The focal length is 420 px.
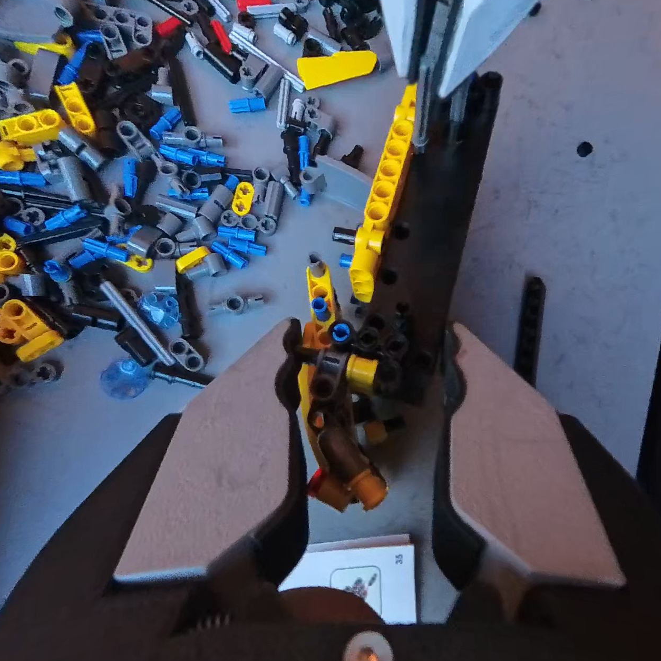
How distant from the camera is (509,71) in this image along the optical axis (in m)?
0.240

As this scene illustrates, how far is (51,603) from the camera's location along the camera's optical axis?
0.060m

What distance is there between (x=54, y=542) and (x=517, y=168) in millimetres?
248

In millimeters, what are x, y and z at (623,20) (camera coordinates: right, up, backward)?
(183, 191, -262)

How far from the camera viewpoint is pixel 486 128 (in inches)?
5.70

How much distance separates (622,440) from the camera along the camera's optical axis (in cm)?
20.6

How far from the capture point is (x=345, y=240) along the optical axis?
19.5 centimetres

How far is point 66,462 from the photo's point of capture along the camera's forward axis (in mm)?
168

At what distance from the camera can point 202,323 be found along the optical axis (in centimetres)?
18.7

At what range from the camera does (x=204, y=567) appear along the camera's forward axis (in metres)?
0.063

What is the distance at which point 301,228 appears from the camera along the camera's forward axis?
20.3cm

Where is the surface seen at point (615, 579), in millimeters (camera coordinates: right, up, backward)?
(42, -36, -55)

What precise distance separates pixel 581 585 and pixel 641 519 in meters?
0.018

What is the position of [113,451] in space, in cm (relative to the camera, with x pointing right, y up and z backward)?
(-8.3, -4.8, -17.1)

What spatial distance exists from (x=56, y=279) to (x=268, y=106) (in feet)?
0.393
